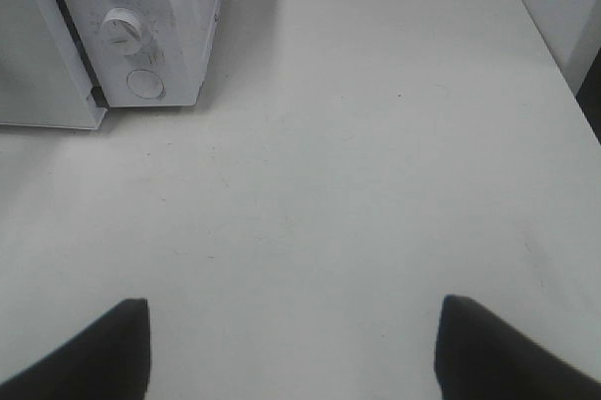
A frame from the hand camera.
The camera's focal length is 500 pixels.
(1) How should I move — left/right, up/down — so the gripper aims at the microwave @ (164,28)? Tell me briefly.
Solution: Move 0.108 meters to the left and 0.059 meters up.
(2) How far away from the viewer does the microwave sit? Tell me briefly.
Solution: Roughly 0.451 meters from the viewpoint.
